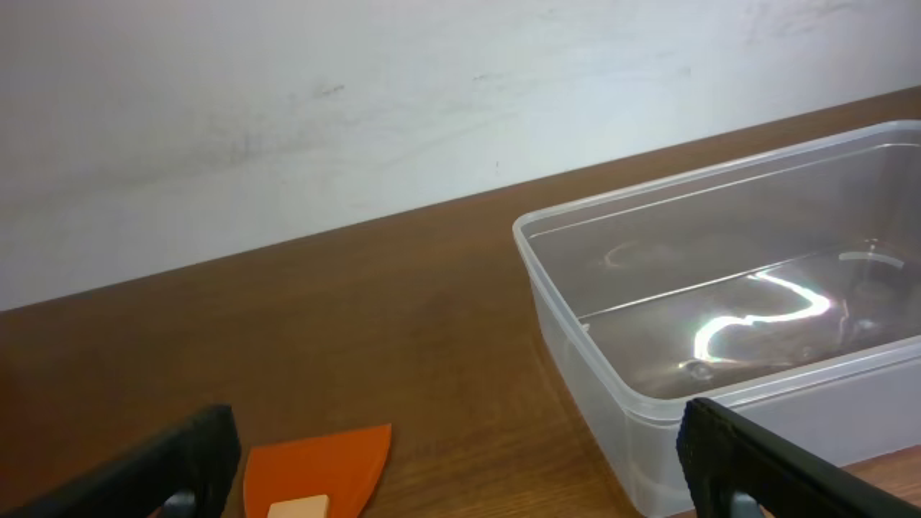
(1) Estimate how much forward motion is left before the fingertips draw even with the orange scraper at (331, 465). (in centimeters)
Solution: 13.4 cm
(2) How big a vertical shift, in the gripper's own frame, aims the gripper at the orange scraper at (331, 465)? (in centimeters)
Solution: down: 17.1 cm
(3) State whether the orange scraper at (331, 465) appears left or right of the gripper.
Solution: left
